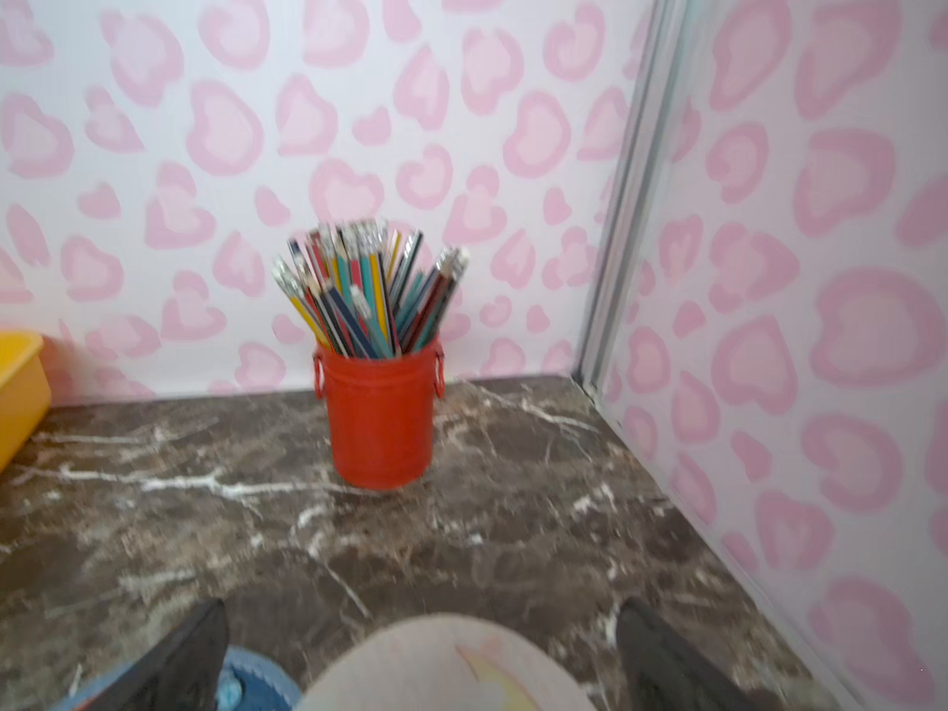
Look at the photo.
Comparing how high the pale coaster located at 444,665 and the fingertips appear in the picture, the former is lower.
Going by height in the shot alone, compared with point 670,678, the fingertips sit higher.
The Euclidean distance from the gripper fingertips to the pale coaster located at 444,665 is 6.8 inches.
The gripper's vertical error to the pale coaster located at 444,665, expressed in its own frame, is 6.3 inches down.
